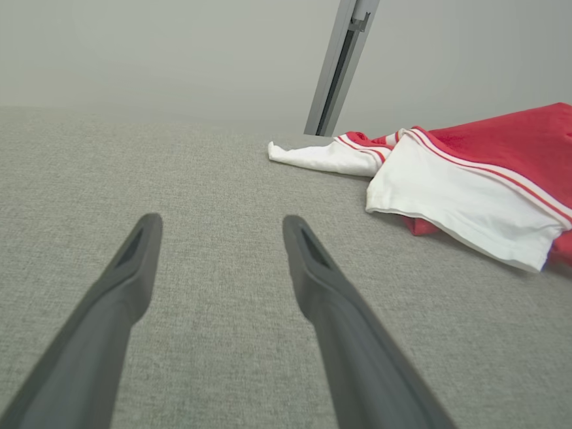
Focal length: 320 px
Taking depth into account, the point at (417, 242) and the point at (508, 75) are 68.2 cm apart.
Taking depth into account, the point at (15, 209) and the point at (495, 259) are 36.4 cm apart.
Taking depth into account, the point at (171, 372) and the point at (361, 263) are 14.4 cm apart.
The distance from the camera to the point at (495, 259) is 27.5 cm.
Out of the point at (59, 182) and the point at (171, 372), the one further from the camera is the point at (59, 182).
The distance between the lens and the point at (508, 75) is 74.3 cm.
